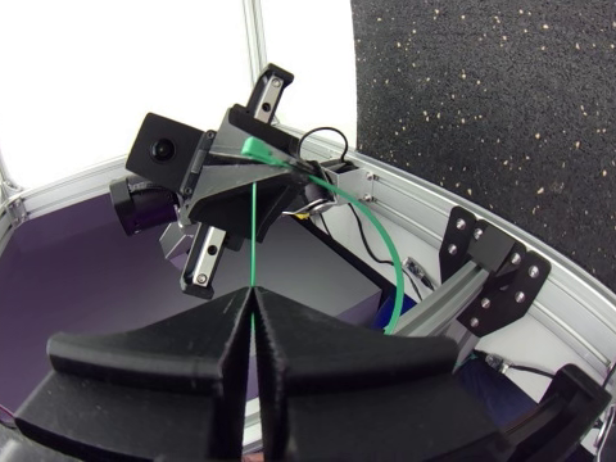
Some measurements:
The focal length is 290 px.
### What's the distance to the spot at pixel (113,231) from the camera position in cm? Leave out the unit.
226

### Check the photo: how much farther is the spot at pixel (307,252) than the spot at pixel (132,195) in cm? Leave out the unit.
178

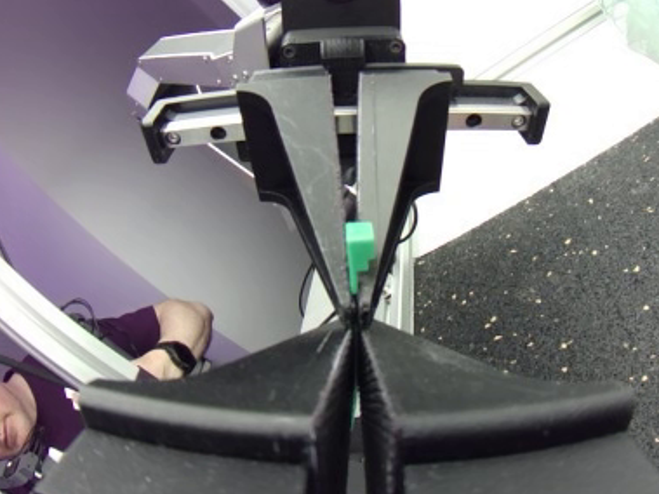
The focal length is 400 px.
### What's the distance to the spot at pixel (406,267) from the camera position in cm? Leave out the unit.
49

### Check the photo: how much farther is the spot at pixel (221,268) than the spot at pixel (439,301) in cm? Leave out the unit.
124

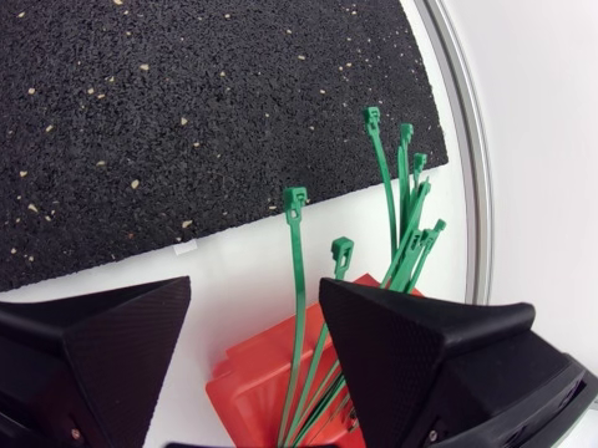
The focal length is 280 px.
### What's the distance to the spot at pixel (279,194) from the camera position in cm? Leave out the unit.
19

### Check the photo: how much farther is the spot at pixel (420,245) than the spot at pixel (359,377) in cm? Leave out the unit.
7

